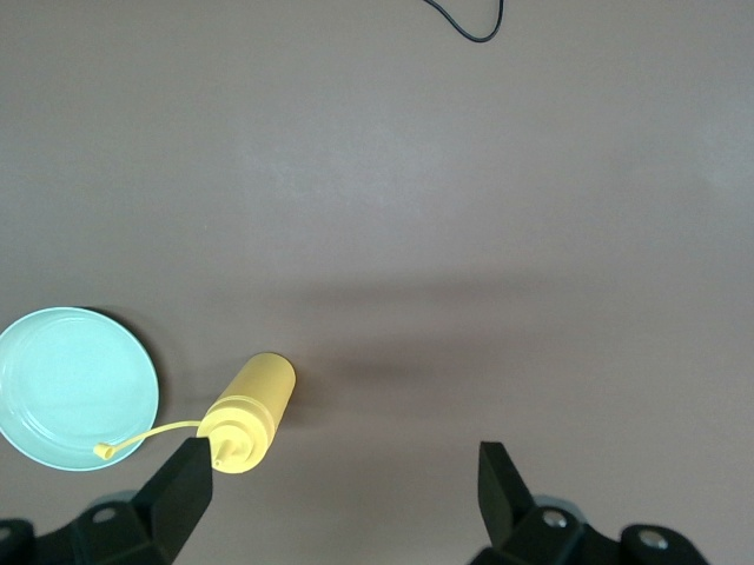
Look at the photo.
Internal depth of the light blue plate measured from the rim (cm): 1.6 centimeters
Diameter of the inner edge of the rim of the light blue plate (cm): 18.8 centimeters
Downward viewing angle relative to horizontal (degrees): 82 degrees
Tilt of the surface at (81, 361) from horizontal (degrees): 2 degrees
